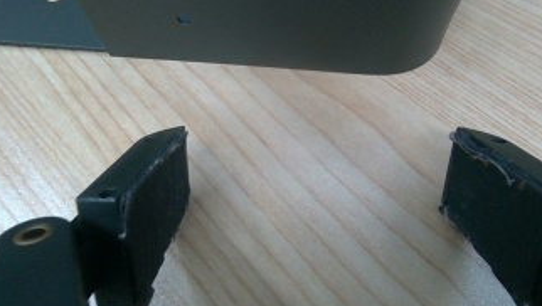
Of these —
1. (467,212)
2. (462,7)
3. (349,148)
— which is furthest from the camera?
(462,7)

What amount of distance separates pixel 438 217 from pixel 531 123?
0.153 ft

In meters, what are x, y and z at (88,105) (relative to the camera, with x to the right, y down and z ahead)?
(-0.061, -0.016, 0.122)

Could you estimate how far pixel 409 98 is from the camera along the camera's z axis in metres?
0.12

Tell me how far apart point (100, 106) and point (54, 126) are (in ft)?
0.05

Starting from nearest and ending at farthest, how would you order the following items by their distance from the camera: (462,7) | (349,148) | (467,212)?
(467,212), (349,148), (462,7)

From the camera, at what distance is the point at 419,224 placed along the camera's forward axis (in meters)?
0.10

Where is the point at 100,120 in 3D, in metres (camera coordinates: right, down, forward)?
(-0.055, -0.011, 0.119)

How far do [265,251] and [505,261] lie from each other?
0.182 feet

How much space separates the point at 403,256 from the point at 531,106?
0.222 ft

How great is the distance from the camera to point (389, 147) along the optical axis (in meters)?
0.11

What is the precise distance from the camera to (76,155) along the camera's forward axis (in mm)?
114

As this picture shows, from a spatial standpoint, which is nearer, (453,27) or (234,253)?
(234,253)

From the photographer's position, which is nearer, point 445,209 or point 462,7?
point 445,209

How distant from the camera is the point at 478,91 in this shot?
0.12 meters

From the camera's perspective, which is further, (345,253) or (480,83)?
(480,83)

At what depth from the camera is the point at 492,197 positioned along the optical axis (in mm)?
73

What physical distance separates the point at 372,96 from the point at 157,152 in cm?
7.5

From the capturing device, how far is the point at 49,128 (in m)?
0.12

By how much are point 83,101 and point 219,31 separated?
5.2 centimetres

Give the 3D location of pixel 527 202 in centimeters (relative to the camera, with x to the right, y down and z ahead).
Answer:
(4.6, 0.9, 6.4)

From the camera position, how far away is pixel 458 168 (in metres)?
0.08

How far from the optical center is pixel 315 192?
0.11 metres
